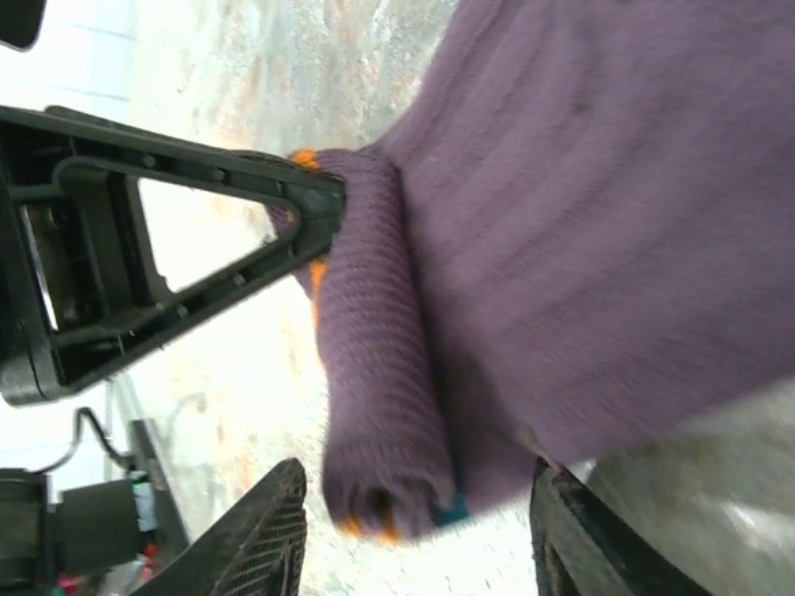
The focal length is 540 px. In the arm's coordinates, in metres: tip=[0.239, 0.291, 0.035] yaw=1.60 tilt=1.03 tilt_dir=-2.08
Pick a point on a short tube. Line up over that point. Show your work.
Short tube: at (382, 374)
Going straight down, the gripper lands at: (428, 485)
Gap right in the image ≈ -0.012 m
Gap up in the image ≈ 0.018 m
Image right, in the arm's axes = (cos(yaw), sin(yaw)) = (cos(1.60), sin(1.60)) = (-0.029, 1.000)
Image up, in the arm's axes = (-sin(yaw), cos(yaw)) = (-1.000, -0.029)
Move = gap right × image right + gap up × image up = -0.012 × (-0.029, 1.000) + 0.018 × (-1.000, -0.029) = (-0.018, -0.013) m
New position = tip + move = (0.239, 0.291) + (-0.018, -0.013) = (0.221, 0.278) m
Distance to move = √((-0.018)² + (-0.013)²) = 0.022 m
Lined up already (within 0.02 m)? 0.022 ≥ 0.02, so no
